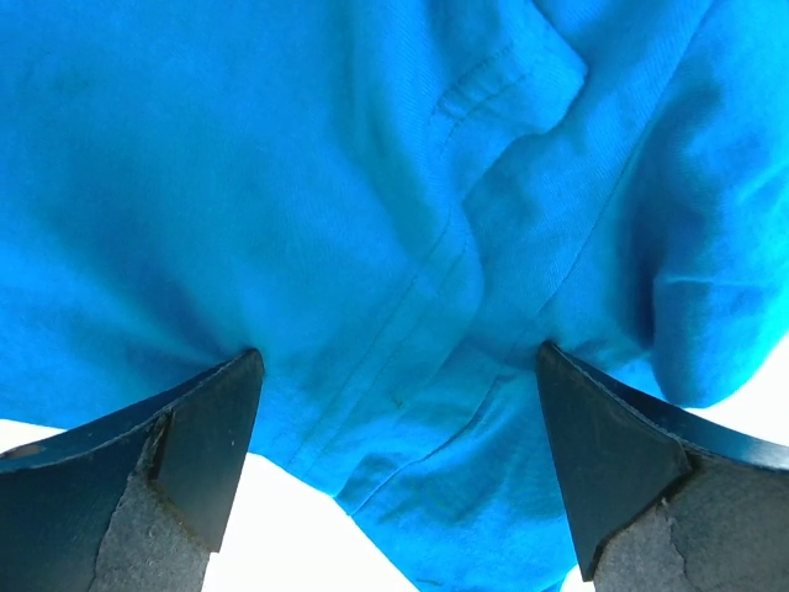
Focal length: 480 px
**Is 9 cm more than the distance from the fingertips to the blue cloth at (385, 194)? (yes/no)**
yes

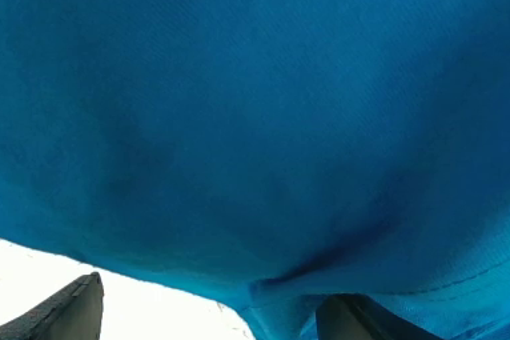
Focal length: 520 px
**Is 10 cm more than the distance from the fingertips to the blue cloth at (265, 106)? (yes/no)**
yes

